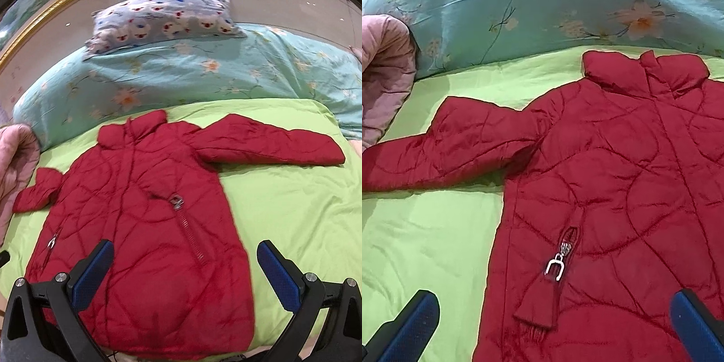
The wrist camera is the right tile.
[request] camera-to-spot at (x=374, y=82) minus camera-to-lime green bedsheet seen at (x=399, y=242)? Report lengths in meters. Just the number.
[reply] 0.210
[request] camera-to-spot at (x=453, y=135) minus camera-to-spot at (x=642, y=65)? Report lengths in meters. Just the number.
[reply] -0.087
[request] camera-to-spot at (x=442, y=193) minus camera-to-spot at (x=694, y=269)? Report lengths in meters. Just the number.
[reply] 0.177
